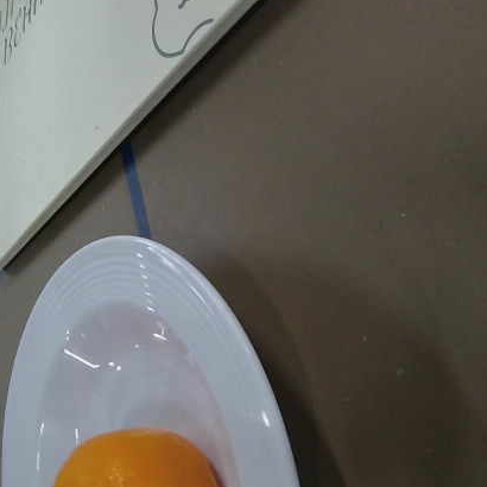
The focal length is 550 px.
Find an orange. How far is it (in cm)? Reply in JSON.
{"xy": [131, 475], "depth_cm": 20.1}
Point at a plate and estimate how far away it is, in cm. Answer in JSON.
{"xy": [133, 342], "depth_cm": 26.3}
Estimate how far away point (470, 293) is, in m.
0.16
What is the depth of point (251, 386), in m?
0.17
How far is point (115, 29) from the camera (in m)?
0.33
